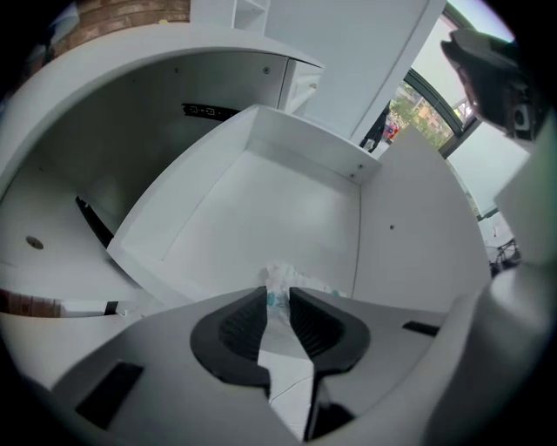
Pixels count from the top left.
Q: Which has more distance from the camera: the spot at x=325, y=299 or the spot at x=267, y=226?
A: The spot at x=267, y=226, by depth.
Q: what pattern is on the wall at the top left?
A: brown brickwork
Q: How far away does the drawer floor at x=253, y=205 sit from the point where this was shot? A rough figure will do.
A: Depth: 20 centimetres.
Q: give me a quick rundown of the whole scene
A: A wrist camera looks down into an open white drawer, with two black gripper fingers at the bottom of the view. A crumpled, whitish translucent item with hints of teal is at the fingertips, and the rest of the drawer looks empty. There's a brick wall at the top left and a window with greenery outside at the top right.
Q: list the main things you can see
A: open white drawer, black gripper fingers, crumpled whitish item, brick wall, window
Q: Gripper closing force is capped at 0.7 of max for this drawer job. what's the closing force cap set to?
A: 0.7 of max
